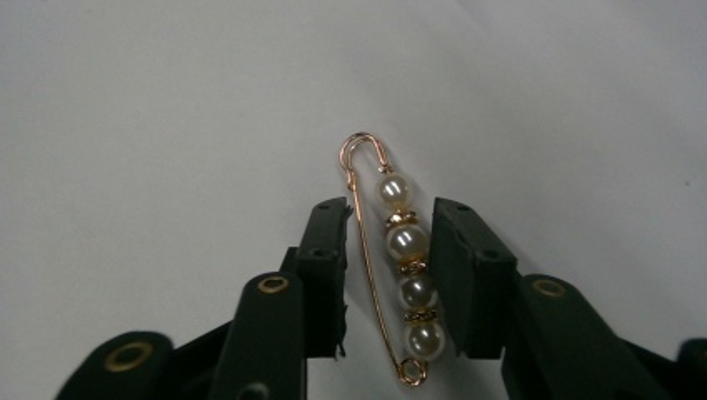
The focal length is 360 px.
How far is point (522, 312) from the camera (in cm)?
6.2
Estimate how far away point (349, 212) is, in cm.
11.0
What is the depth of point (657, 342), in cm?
9.5
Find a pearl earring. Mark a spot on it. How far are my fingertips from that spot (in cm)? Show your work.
Where the fingertips would meet: at (381, 227), depth: about 11.2 cm
Pearl earring: at (406, 237), depth: about 9.3 cm
Ahead = object depth - fingertip depth = 9.3 - 11.2 = -1.9 cm
Right of the fingertips: about 0.5 cm
Down from the fingertips: about 0.1 cm
Straight-line distance = sqrt(ahead^2 + right^2 + down^2) = sqrt((-1.9)^2 + 0.5^2 + 0.1^2) = 2.0 cm
